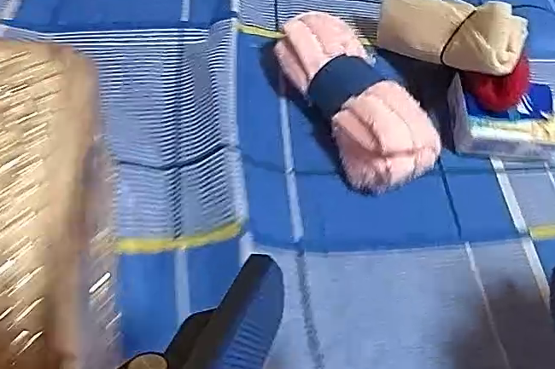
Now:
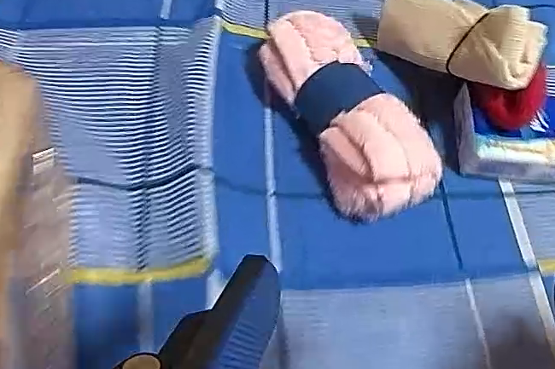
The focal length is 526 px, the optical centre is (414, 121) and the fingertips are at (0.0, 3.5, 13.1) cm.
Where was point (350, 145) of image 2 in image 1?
[360, 124]
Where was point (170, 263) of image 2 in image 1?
[204, 230]
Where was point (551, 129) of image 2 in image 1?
[535, 112]
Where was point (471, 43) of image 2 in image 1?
[462, 36]
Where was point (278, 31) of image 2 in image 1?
[292, 29]
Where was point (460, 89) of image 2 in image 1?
[453, 79]
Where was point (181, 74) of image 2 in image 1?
[204, 69]
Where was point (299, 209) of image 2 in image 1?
[315, 185]
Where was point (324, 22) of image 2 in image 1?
[332, 21]
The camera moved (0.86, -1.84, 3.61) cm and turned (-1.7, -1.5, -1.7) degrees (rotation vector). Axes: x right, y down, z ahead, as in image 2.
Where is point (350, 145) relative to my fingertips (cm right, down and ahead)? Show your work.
Match in image 1: (360, 124)
Lens distortion: small
Without the rotation = (360, 124) rotated by (1.7, 1.5, 1.7) degrees = (374, 107)
Parallax in y = 107 - 145 = -38 px
Pixels from centre = 107 - 121 = -14 px
Depth = (focal length * move down - pixels from centre * move ahead) / parallax = (526 * (-1.84) - (-14) * 3.61) / (-38) = (-967.84 - (-50.54)) / (-38) = -917.3 / (-38) = 24.1 cm
Right of the camera = (x - centre x) * depth / focal length = (350 - 414) * 24.1 / 526 = -2.9 cm
Down from the camera = (y - centre y) * depth / focal length = (145 - 121) * 24.1 / 526 = 1.1 cm
Offset = (right, down, depth) - fingertips = (-2.9, 1.1, 24.1) - (0.0, 3.5, 13.1) = (-2.9, -2.4, 11.0) cm
Between the fingers? no
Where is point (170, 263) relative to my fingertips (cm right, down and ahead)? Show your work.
Match in image 1: (204, 230)
Lens distortion: too large to triangulate
Depth ≈ 20.3 cm
Right of the camera ≈ -10.5 cm
Down from the camera ≈ 6.1 cm
Offset = (right, down, depth) - fingertips = (-10.5, 6.1, 20.3) - (0.0, 3.5, 13.1) = (-10.5, 2.6, 7.2) cm
Between the fingers? no
